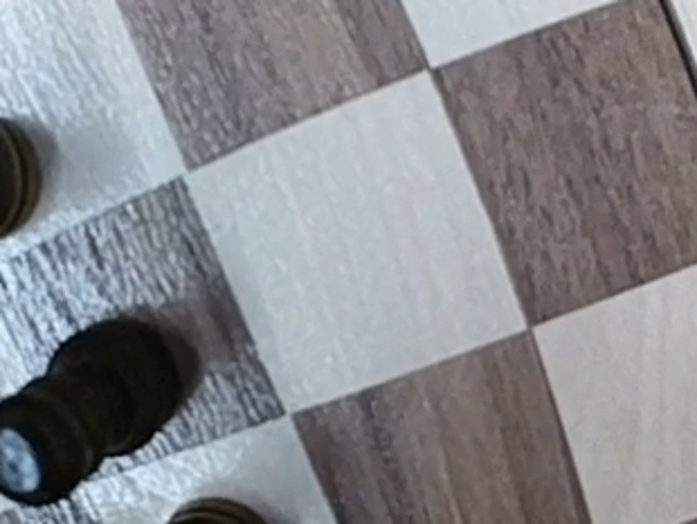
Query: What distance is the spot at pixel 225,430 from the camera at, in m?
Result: 0.089 m
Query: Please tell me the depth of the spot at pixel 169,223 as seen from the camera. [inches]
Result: 3.4 in
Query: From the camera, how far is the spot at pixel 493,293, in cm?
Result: 8.4 cm
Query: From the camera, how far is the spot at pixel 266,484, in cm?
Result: 9.0 cm
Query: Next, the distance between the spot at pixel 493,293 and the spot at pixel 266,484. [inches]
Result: 1.4 in
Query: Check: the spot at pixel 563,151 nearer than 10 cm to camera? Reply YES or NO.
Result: YES
